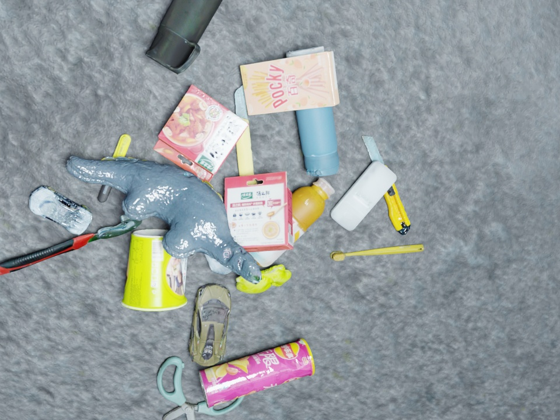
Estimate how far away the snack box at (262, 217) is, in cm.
91.2
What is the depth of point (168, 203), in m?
0.822
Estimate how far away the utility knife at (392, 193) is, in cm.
100.3
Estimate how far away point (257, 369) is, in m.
0.971
